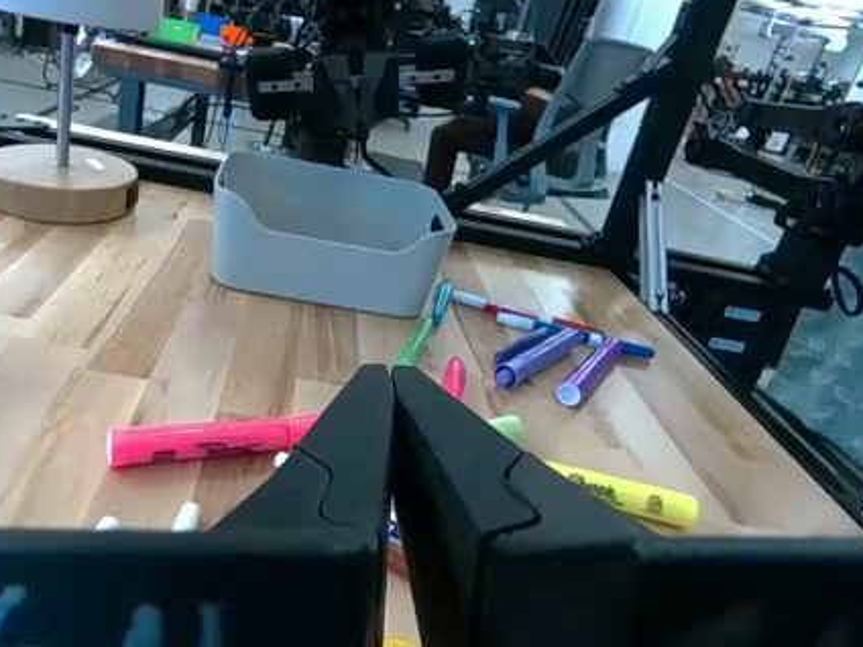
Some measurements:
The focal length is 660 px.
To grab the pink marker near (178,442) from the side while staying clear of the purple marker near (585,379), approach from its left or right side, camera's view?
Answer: left
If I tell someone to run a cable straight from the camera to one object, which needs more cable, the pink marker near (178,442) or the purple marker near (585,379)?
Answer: the purple marker
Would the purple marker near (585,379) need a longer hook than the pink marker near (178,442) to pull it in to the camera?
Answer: yes
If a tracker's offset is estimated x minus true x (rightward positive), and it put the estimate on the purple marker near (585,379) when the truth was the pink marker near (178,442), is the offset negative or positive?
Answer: positive
